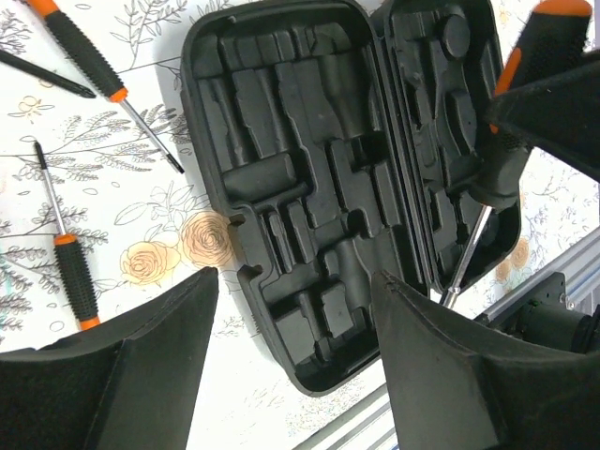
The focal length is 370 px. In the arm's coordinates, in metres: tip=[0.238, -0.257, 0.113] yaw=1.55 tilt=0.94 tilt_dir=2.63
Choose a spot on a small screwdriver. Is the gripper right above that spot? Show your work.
Small screwdriver: at (71, 262)
Spot straight below the gripper: (209, 247)
Gap right in the image ~ -0.076 m
Gap up in the image ~ -0.002 m
Image right, in the arm's axes = (cos(yaw), sin(yaw)) = (cos(1.55), sin(1.55)) = (0.021, 1.000)
Image up, in the arm's axes = (-sin(yaw), cos(yaw)) = (-1.000, 0.021)
Move = gap right * image right + gap up * image up = -0.076 * (0.021, 1.000) + (-0.002) * (-1.000, 0.021) = (0.000, -0.076) m
Target = tip + move = (0.238, -0.257) + (0.000, -0.076) = (0.238, -0.333) m
Distance to move = sqrt(0.000**2 + (-0.076)**2) = 0.076 m
Lined up (within 0.02 m)? 0.076 >= 0.02, so no
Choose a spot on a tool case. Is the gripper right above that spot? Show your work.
Tool case: at (338, 128)
Spot straight below the gripper: (209, 247)
Gap right in the image ~ 0.086 m
Gap up in the image ~ 0.080 m
Image right, in the arm's axes = (cos(yaw), sin(yaw)) = (cos(1.55), sin(1.55)) = (0.021, 1.000)
Image up, in the arm's axes = (-sin(yaw), cos(yaw)) = (-1.000, 0.021)
Move = gap right * image right + gap up * image up = 0.086 * (0.021, 1.000) + 0.080 * (-1.000, 0.021) = (-0.078, 0.088) m
Target = tip + move = (0.238, -0.257) + (-0.078, 0.088) = (0.160, -0.169) m
Distance to move = sqrt((-0.078)**2 + 0.088**2) = 0.118 m
Lined up (within 0.02 m)? 0.118 >= 0.02, so no
